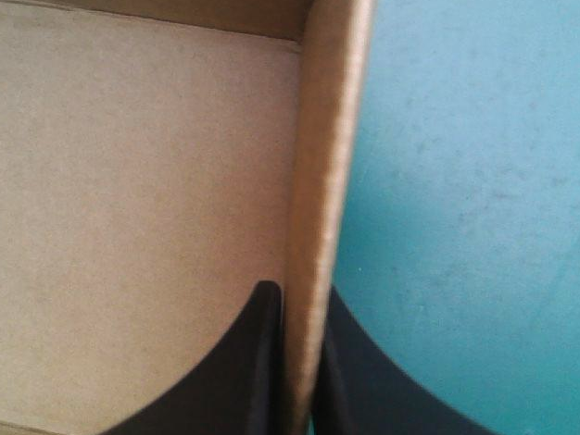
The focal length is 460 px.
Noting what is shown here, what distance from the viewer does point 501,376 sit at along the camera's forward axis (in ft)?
0.608

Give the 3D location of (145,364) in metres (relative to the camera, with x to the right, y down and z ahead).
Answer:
(-0.058, 0.058, 0.187)

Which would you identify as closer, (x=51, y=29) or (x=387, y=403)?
(x=387, y=403)

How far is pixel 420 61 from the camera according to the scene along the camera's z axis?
0.164 metres

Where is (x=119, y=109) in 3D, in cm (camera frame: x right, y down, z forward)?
(-6.1, -3.9, 16.3)

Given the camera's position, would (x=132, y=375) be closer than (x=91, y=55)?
No

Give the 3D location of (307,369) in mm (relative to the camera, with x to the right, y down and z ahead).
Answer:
(3, 30, 93)

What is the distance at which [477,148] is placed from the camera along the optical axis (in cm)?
16.9

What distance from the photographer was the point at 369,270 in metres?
0.181

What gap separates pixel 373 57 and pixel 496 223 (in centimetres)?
7.7

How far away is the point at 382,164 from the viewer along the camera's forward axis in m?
0.173

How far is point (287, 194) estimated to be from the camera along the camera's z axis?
0.170 meters

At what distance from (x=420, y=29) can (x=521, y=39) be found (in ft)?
0.115

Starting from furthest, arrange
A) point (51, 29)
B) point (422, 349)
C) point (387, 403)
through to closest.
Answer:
point (422, 349)
point (51, 29)
point (387, 403)

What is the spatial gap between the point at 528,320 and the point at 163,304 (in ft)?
0.463

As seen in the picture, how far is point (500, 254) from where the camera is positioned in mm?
176

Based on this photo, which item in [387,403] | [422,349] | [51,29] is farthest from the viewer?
[422,349]

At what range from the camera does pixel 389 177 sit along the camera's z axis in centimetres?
17.3

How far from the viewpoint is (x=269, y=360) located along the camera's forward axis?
0.085 m

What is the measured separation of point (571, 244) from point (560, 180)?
25mm

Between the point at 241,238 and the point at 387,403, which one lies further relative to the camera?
the point at 241,238

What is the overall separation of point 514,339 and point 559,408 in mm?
34
